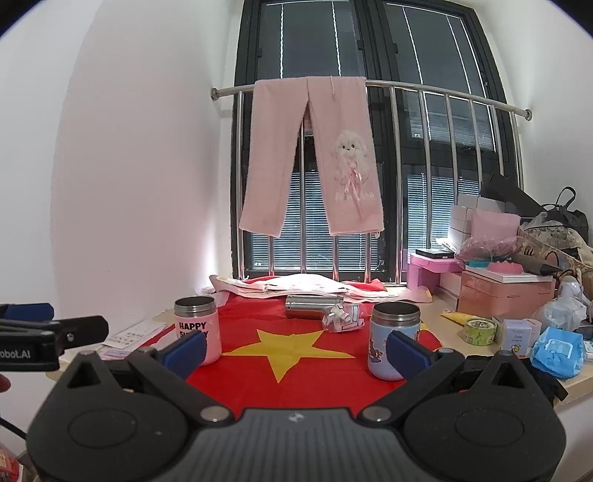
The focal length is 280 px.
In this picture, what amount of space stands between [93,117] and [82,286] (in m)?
0.370

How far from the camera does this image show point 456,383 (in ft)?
0.246

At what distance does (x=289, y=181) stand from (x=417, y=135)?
61.4 centimetres

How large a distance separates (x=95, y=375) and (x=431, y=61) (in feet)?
5.382

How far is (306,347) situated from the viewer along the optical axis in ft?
1.766

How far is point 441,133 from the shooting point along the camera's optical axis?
39.40 inches

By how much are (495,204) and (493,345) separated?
0.619 meters

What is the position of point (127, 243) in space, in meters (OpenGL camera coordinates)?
(-0.431, 0.061, -0.601)

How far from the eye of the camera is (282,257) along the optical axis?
1159 millimetres

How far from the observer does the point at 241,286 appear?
947mm

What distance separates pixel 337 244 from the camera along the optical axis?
3.529 ft

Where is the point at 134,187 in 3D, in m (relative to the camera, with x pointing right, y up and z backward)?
(-0.430, 0.210, -0.612)

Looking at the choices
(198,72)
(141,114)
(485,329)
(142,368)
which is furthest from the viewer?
(198,72)

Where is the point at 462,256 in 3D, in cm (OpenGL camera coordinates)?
(48.7, 3.2, -71.4)

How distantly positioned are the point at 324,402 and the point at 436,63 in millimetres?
1574

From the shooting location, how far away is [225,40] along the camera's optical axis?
1036mm

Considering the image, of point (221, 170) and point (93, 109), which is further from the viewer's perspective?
point (221, 170)

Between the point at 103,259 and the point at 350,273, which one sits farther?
the point at 350,273

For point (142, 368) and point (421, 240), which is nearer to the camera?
point (142, 368)

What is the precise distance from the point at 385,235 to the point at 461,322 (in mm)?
600

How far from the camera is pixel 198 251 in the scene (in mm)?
1025

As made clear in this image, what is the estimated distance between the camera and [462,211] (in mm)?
879

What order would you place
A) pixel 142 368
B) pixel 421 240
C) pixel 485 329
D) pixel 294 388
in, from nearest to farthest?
pixel 142 368, pixel 294 388, pixel 485 329, pixel 421 240
